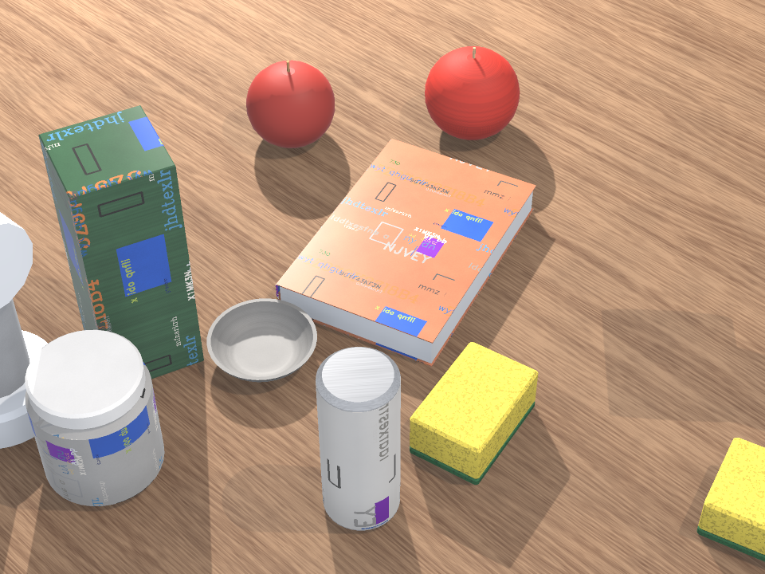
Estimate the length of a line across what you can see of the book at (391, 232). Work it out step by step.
Physical size ≈ 13.7 cm
Endpoints: (343, 201), (480, 290)
Size in the image = √((480 - 343)² + (290 - 201)²) = 163 px
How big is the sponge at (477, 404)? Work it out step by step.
Physical size ≈ 9.3 cm
Endpoints: (435, 464), (510, 359)
Size in the image = √((510 - 435)² + (464 - 359)²) = 129 px
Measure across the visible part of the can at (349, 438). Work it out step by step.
Physical size ≈ 5.2 cm
Endpoints: (319, 438), (400, 438)
Size in the image = 400 - 319 = 81 px
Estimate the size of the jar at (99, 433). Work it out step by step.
Physical size ≈ 11.9 cm
Endpoints: (71, 333), (119, 501)
Size in the image = √((119 - 71)² + (501 - 333)²) = 175 px
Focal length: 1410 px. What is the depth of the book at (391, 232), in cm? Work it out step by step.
Distance = focal length · physical size / size in the image = 1410 · 13.7 / 163 = 118.5 cm
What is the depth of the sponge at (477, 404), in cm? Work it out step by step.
Distance = focal length · physical size / size in the image = 1410 · 9.3 / 129 = 101.7 cm
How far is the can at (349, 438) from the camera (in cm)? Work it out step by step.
Distance = focal length · physical size / size in the image = 1410 · 5.2 / 81 = 90.5 cm
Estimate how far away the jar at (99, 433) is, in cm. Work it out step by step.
Distance = focal length · physical size / size in the image = 1410 · 11.9 / 175 = 95.9 cm
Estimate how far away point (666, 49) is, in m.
1.33
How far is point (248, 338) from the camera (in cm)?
107.0
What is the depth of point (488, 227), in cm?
112.1
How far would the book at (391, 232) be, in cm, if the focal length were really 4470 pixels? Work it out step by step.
Distance = focal length · physical size / size in the image = 4470 · 13.7 / 163 = 375.7 cm
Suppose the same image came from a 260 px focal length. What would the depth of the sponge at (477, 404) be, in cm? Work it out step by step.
Distance = focal length · physical size / size in the image = 260 · 9.3 / 129 = 18.7 cm
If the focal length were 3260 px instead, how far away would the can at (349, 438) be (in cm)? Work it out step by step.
Distance = focal length · physical size / size in the image = 3260 · 5.2 / 81 = 209.3 cm
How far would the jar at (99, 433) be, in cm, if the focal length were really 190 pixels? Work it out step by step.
Distance = focal length · physical size / size in the image = 190 · 11.9 / 175 = 12.9 cm
